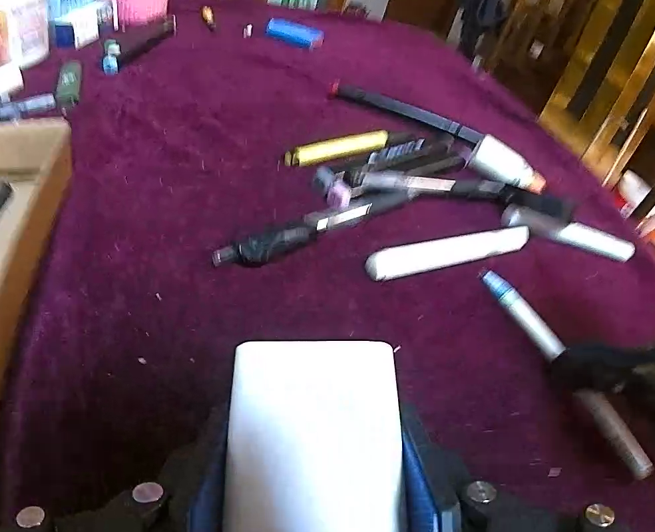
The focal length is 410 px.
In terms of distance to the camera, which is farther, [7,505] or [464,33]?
[464,33]

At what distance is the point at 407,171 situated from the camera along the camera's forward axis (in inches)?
10.18

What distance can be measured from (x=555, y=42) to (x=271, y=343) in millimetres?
3863

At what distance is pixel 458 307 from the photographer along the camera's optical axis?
0.20 metres

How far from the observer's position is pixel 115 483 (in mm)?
107

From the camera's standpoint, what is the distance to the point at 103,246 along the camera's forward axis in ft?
0.57

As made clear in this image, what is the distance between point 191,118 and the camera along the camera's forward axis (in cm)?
27.0

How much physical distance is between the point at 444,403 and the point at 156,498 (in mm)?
127

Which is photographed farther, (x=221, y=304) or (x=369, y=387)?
(x=221, y=304)

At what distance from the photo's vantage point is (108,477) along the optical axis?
0.352 ft

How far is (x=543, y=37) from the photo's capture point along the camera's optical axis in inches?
111.33

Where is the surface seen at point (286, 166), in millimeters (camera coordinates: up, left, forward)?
(63, 25, 252)

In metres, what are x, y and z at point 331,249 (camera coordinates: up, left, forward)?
(0.009, -0.002, 0.209)

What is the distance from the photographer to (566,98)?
1.87m

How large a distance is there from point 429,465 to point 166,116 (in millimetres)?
277

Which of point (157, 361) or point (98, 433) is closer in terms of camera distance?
point (98, 433)

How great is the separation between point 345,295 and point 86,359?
116 mm

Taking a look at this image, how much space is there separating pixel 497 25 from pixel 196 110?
10.855 feet

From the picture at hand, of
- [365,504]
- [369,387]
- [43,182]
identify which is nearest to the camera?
[365,504]

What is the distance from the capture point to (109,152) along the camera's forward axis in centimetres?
22.4

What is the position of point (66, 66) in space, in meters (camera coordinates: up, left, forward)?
(0.190, 0.233, 0.286)

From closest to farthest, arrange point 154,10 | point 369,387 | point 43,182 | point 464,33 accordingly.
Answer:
point 369,387 < point 43,182 < point 154,10 < point 464,33

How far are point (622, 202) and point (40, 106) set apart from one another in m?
2.64
